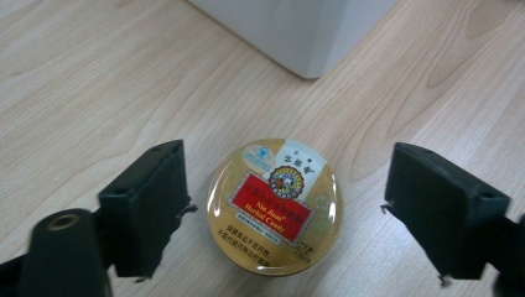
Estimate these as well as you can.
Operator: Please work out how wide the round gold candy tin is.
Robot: I'd estimate 67 millimeters.
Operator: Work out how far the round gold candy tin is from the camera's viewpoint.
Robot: About 136 millimeters.
